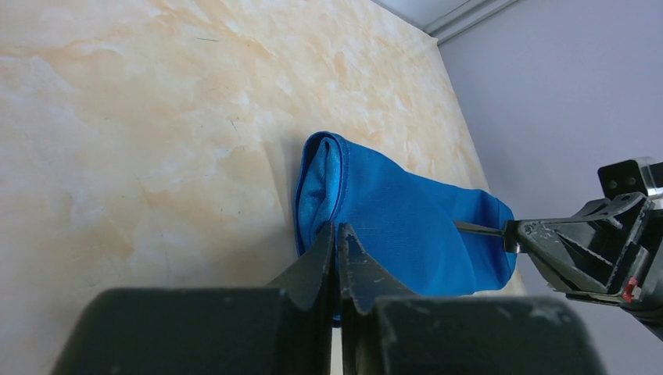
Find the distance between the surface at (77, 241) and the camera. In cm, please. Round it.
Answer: 9
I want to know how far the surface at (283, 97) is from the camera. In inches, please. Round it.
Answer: 7
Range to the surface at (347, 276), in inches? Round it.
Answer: 3
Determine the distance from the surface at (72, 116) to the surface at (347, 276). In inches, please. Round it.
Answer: 4
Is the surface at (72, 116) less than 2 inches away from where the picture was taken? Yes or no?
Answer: no
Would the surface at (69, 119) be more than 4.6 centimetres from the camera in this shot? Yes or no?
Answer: yes
